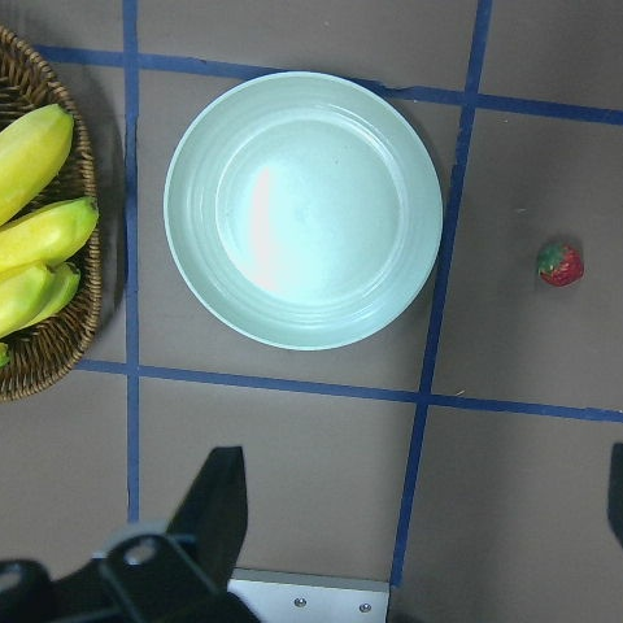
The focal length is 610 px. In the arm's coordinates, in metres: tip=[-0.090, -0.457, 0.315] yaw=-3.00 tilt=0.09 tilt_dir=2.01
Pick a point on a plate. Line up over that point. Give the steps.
Plate: at (304, 197)
Going straight down, the gripper lands at: (395, 242)
Offset right in the image ≈ -0.067 m
Offset up in the image ≈ 0.034 m
Image right, in the arm's axes = (cos(yaw), sin(yaw)) = (cos(-3.00), sin(-3.00)) = (-0.990, -0.141)
Image up, in the arm's axes = (-sin(yaw), cos(yaw)) = (0.141, -0.990)
Move = offset right × image right + offset up × image up = -0.067 × (-0.990, -0.141) + 0.034 × (0.141, -0.990) = (0.071, -0.024) m
Goal = tip + move = (-0.090, -0.457) + (0.071, -0.024) = (-0.019, -0.481) m
Distance to move = √(0.071² + (-0.024)²) = 0.075 m
Lined up to begin with (within 0.02 m)? 0.075 ≥ 0.02, so no
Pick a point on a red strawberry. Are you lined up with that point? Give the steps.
Red strawberry: at (558, 260)
Going straight down, the gripper lands at: (395, 242)
Offset right in the image ≈ 0.118 m
Offset up in the image ≈ -0.012 m
Image right, in the arm's axes = (cos(yaw), sin(yaw)) = (cos(-3.00), sin(-3.00)) = (-0.990, -0.141)
Image up, in the arm's axes = (-sin(yaw), cos(yaw)) = (0.141, -0.990)
Move = offset right × image right + offset up × image up = 0.118 × (-0.990, -0.141) + (-0.012) × (0.141, -0.990) = (-0.119, -0.005) m
Goal = tip + move = (-0.090, -0.457) + (-0.119, -0.005) = (-0.209, -0.462) m
Distance to move = √((-0.119)² + (-0.005)²) = 0.119 m
Lined up (within 0.02 m)? 0.119 ≥ 0.02, so no
